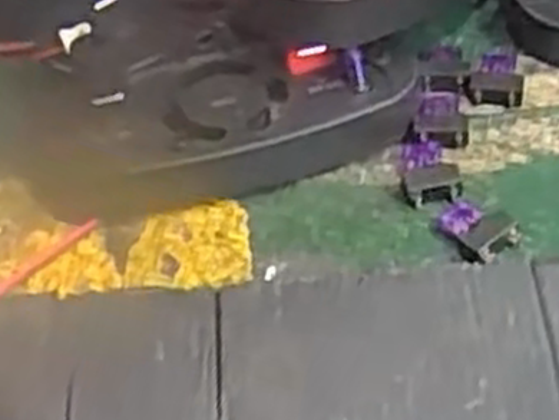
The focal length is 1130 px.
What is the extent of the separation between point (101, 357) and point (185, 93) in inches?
3.50

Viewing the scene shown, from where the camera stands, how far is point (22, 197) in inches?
13.01

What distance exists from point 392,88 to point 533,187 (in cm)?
5.0

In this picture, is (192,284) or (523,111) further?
(523,111)

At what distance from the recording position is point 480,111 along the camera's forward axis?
338 mm

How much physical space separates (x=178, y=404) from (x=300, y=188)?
7.9cm

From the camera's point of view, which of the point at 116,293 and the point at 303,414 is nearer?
the point at 303,414

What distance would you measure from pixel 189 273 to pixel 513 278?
0.285 feet

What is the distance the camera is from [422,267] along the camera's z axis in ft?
0.984

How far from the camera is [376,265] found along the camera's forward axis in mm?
303

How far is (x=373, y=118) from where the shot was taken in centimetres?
32.4

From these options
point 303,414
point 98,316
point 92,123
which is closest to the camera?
point 303,414

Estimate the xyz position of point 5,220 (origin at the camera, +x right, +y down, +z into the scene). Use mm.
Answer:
(-76, 3, 325)

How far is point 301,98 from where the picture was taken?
0.331 meters

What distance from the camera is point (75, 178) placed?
32.6 centimetres

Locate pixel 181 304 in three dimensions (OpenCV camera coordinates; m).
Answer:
(-0.025, 0.025, 0.298)

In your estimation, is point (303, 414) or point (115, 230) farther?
point (115, 230)

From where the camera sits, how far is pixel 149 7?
0.366 metres

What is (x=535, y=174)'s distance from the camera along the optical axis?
1.046 ft

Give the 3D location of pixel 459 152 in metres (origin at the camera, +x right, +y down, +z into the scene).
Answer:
(0.052, -0.017, 0.326)

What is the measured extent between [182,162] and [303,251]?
0.042 metres

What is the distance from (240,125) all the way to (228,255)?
1.52 inches

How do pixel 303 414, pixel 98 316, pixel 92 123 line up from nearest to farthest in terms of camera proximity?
pixel 303 414 → pixel 98 316 → pixel 92 123
